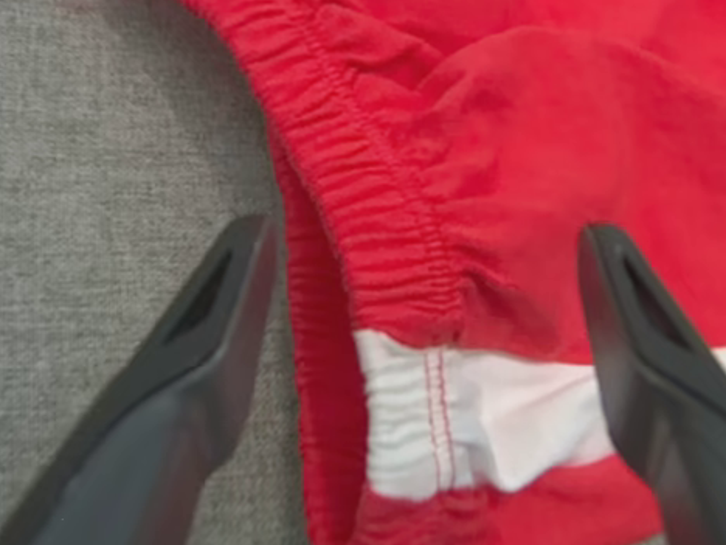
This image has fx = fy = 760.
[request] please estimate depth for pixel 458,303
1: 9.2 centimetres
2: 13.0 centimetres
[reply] 2
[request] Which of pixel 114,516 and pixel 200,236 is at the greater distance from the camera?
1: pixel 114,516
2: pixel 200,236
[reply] 2
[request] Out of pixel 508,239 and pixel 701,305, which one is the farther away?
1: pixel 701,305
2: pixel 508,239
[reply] 1
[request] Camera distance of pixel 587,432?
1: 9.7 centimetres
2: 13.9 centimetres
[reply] 2
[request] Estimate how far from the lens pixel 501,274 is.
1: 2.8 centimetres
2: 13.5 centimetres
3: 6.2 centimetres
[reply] 2
